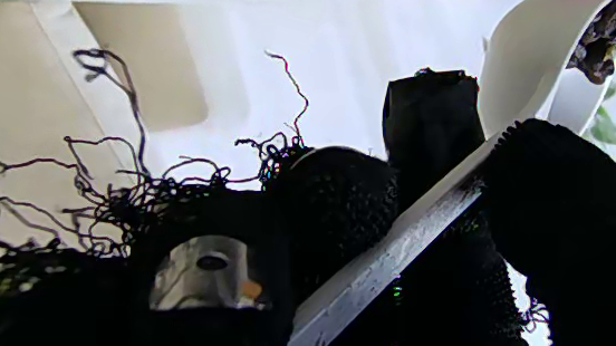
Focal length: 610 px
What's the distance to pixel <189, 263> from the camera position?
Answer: 7.0 cm
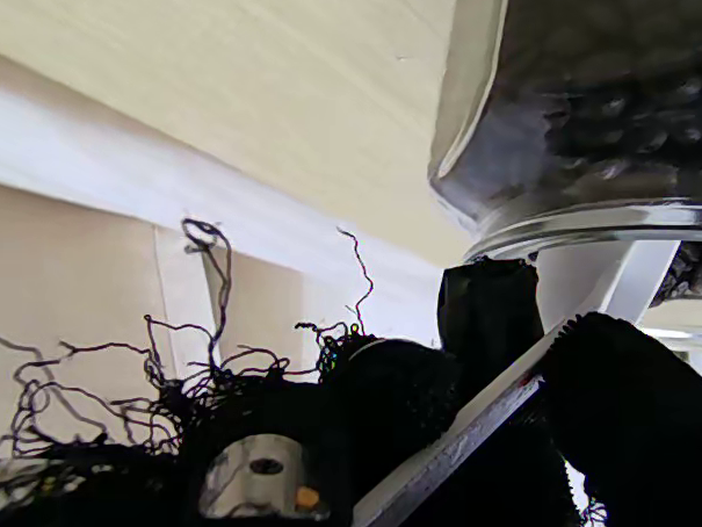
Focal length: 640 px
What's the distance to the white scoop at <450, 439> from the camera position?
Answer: 8.6 cm
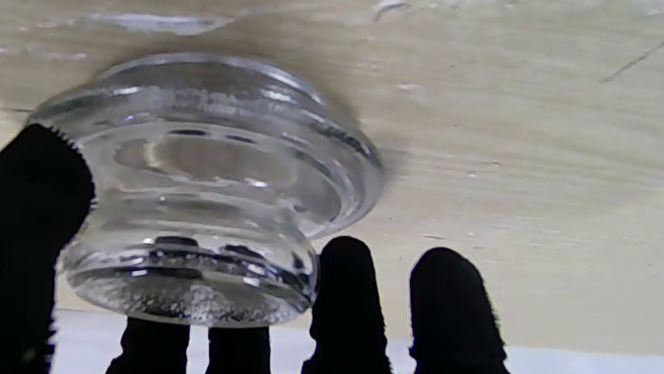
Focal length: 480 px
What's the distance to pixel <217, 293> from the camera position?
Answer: 10.9 cm
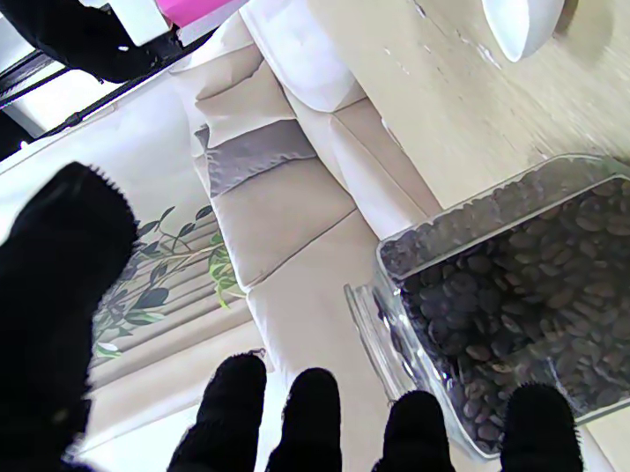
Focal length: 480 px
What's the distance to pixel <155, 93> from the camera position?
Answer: 102.8 cm
